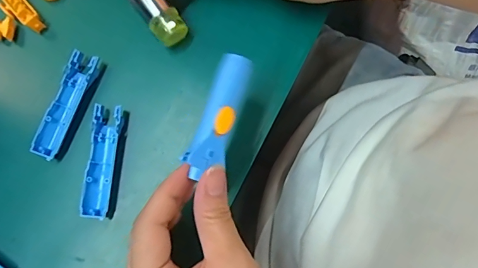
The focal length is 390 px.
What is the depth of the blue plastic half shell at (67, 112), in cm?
28.1
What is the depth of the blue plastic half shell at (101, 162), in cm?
27.4
